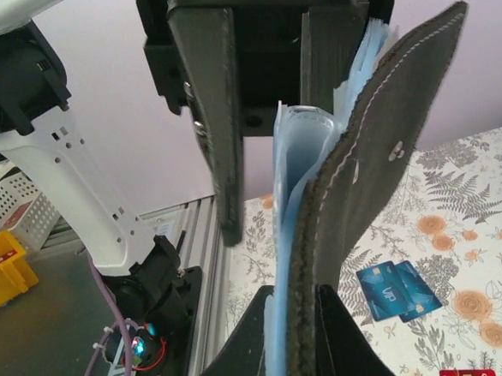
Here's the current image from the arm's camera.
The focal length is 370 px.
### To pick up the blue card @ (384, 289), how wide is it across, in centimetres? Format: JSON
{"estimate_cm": 5.2}

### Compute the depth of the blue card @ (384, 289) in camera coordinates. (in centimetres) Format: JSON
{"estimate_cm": 48.9}

